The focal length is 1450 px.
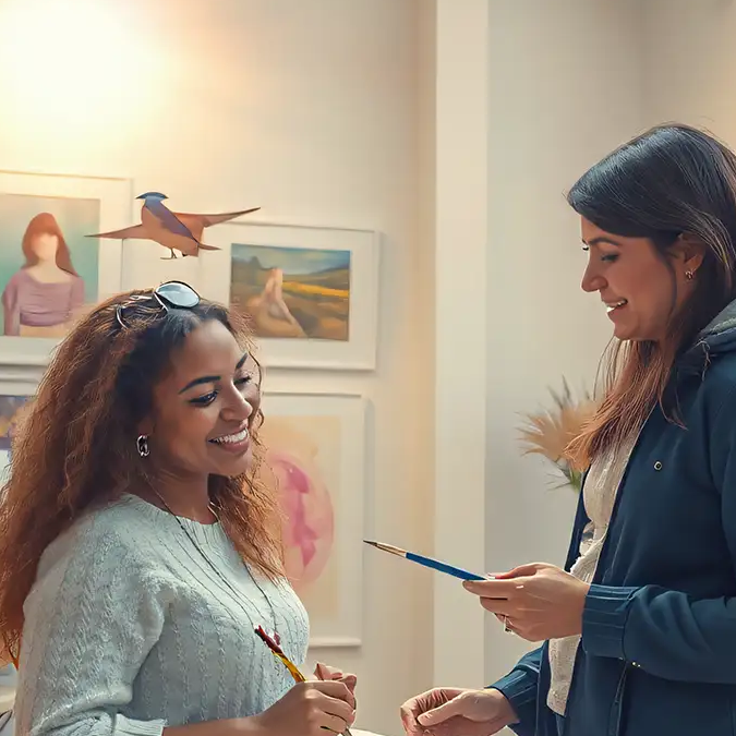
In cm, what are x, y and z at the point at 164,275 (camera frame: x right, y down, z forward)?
(-73, -33, 522)

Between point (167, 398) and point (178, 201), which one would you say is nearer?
point (167, 398)

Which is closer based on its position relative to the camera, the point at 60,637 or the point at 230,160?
the point at 60,637

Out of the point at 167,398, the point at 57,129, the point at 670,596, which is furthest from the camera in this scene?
the point at 57,129

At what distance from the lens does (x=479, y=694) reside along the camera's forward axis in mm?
1728

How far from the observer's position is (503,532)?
536 cm

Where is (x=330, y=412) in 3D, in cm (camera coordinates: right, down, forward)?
(-14, 17, 533)

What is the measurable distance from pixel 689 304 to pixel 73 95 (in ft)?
12.8

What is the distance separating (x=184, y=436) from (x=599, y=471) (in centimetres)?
56

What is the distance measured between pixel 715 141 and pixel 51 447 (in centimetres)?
93

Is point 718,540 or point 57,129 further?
point 57,129

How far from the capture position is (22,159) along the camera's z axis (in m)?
5.14

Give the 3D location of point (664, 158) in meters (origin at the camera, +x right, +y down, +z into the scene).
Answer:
(0.34, -0.24, 1.67)

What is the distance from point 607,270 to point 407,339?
3747 mm

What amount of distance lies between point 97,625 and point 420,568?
3679mm

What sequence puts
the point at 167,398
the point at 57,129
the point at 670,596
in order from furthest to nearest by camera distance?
1. the point at 57,129
2. the point at 167,398
3. the point at 670,596

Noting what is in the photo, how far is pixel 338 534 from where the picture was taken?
5295 mm

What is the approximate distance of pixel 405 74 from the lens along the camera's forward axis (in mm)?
5557

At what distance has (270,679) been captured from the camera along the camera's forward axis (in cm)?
182

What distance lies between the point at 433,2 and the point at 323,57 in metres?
0.45

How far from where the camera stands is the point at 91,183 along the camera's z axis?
518cm

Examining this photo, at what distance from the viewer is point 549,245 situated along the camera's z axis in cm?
555

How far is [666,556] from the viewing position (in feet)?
5.22
